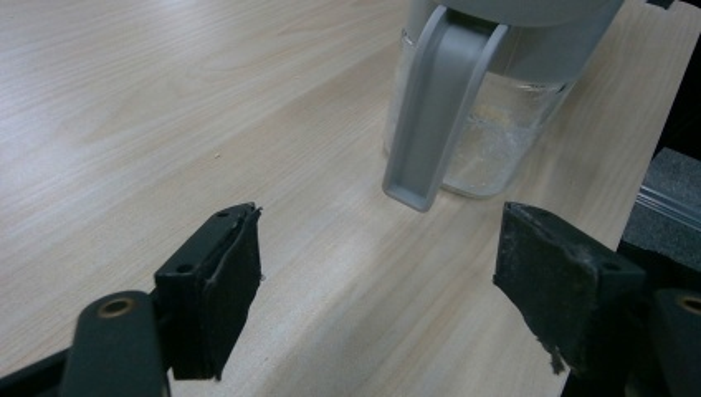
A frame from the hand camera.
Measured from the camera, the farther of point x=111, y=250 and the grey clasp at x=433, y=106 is point x=111, y=250.
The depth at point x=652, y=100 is 26 cm.
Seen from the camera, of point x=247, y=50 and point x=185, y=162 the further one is point x=247, y=50.
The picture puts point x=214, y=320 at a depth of 7 cm.
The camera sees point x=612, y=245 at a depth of 17 cm.
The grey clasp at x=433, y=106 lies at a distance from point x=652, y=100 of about 24 cm.
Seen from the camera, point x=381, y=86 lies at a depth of 25 cm.
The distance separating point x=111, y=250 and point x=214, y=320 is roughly 11 cm.
